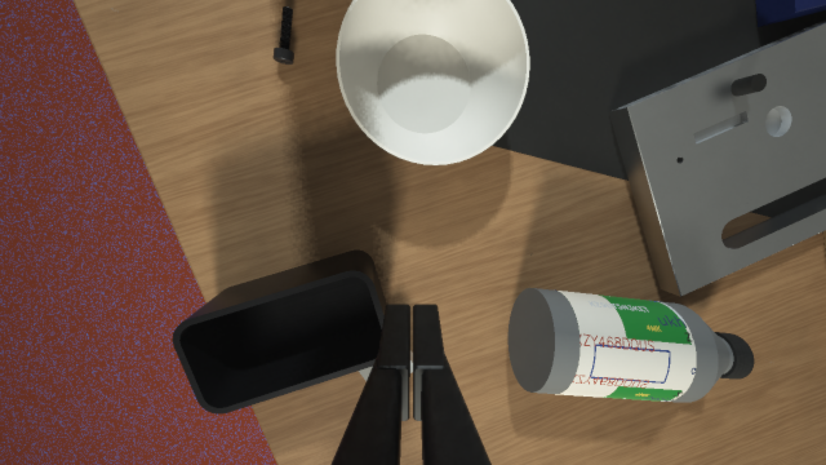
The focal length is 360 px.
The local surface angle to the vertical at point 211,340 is 0 deg.
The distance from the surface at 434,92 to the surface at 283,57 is 3.5 inches.
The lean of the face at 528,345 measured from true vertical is 0 deg.
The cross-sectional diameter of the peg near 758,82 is 0.4 inches.
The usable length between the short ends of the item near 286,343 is 3.9 inches.
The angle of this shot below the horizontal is 79 deg.
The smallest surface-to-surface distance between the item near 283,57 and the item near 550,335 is 7.9 inches.
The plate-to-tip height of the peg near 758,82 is 0.5 inches.
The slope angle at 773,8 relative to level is 90 deg.
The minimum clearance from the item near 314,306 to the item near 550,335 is 3.5 inches.
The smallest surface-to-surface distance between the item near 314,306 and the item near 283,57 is 4.7 inches.
